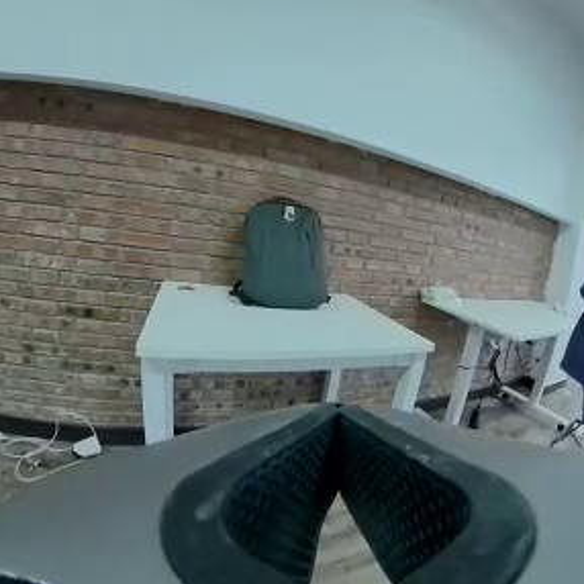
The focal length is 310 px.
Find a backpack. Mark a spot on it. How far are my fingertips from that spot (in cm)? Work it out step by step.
Where the fingertips would meet: at (351, 398), depth ≈ 11.0 cm
Backpack: at (286, 274), depth ≈ 101.3 cm
Ahead = object depth - fingertip depth = 101.3 - 11.0 = 90.3 cm
Right of the fingertips ≈ -15.4 cm
Down from the fingertips ≈ 0.4 cm
Straight-line distance = √(ahead² + right² + down²) = √(90.3² + (-15.4)² + 0.4²) = 91.6 cm
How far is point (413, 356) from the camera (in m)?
0.886
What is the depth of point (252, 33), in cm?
96.4
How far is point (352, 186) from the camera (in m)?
1.380
